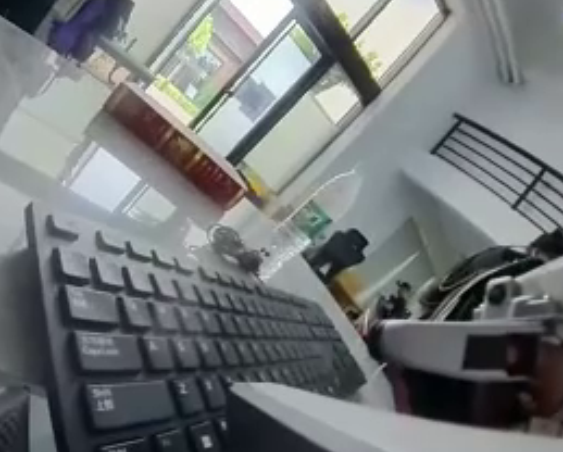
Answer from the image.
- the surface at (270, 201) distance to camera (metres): 4.18
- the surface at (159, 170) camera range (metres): 0.42
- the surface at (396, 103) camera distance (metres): 4.26
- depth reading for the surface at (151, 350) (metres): 0.12
